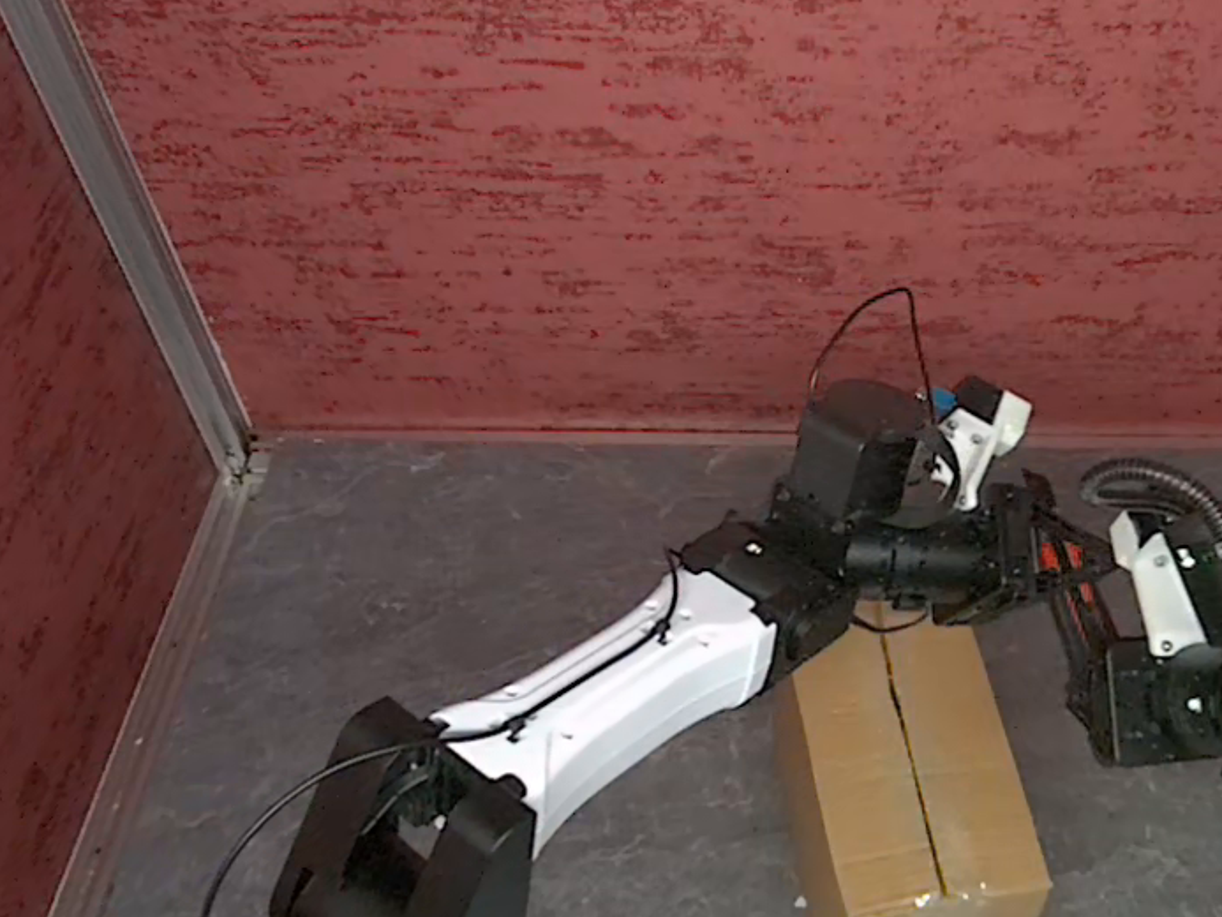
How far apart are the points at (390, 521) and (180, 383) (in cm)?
23.2
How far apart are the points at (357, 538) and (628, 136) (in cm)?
43.5
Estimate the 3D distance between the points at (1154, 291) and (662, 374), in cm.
45.3
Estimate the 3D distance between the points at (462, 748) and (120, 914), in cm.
56.1
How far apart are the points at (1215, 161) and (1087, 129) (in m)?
0.113
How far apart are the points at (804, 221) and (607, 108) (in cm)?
18.2
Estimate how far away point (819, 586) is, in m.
0.668
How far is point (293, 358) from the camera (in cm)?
119.8
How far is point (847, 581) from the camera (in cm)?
69.6
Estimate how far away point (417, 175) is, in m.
1.038
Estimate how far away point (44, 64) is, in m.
0.944
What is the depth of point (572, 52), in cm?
95.0
